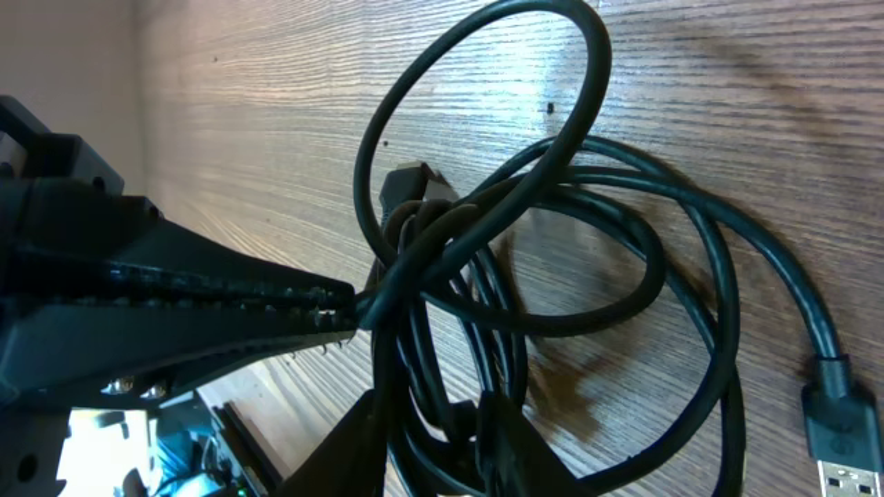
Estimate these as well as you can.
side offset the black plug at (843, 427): right by 104 mm
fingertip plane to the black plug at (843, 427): 14 mm
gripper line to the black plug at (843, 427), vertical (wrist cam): down by 18 mm
